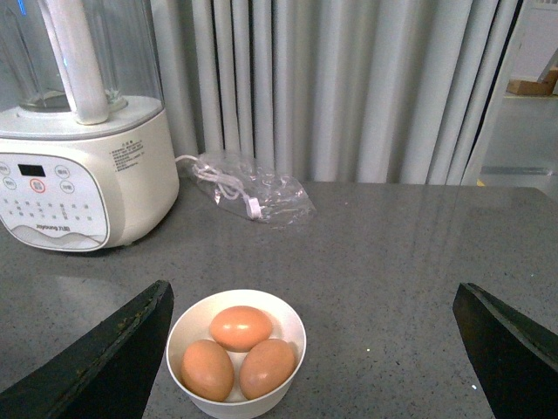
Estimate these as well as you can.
Please report the distance between the lens and the spot at <218, 278>. Answer in a sentence.
It's 43.2 cm away.
Of the two, the spot at <176, 305> and the spot at <513, 243>, which is closest to the camera? Answer in a sentence.
The spot at <176, 305> is closer to the camera.
Give the depth of the spot at <418, 392> relative to the camera. Tell me briefly.
Close to 30.5 cm.
How do the spot at <461, 80> and the spot at <68, 279> compare, which is closer to the camera? Answer in a sentence.
The spot at <68, 279> is closest.
I'm wondering how far the spot at <68, 279> is from the spot at <176, 305>. Tell me briefly.
approx 15.3 cm
please estimate depth for the spot at <501, 89>
Tell me briefly.
Roughly 58.3 cm.
Distance, the spot at <501, 89> to the spot at <218, 278>? Tell me briefly.
Around 55.9 cm.
